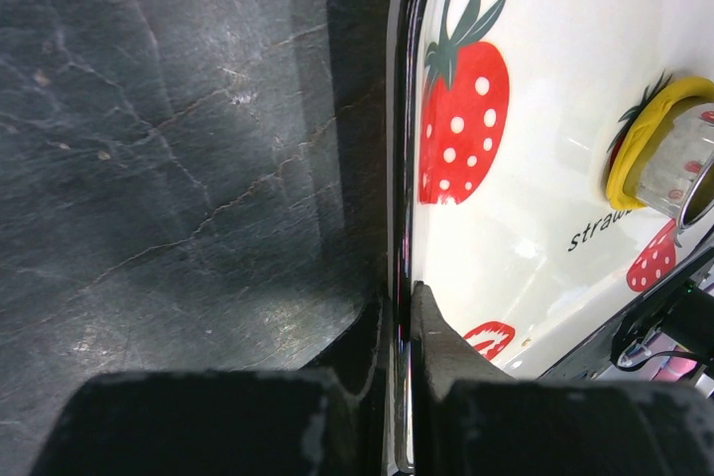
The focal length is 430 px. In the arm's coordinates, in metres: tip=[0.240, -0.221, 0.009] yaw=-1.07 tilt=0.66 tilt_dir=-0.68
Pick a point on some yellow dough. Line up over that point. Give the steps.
Yellow dough: at (693, 86)
Going straight down, the gripper lands at: (393, 284)
Gap right in the picture: about 0.158 m
Gap up in the picture: about 0.045 m
Picture right, in the arm's axes = (cos(yaw), sin(yaw)) = (cos(-1.07), sin(-1.07)) = (0.480, -0.877)
Picture up, in the arm's axes = (-sin(yaw), cos(yaw)) = (0.877, 0.480)
Move = gap right * picture right + gap up * picture up = 0.158 * (0.480, -0.877) + 0.045 * (0.877, 0.480) = (0.115, -0.117) m
Target = tip + move = (0.240, -0.221) + (0.115, -0.117) = (0.355, -0.338) m
Distance to move = sqrt(0.115^2 + (-0.117)^2) = 0.164 m
Lined up to begin with (within 0.02 m)? 0.164 >= 0.02, so no
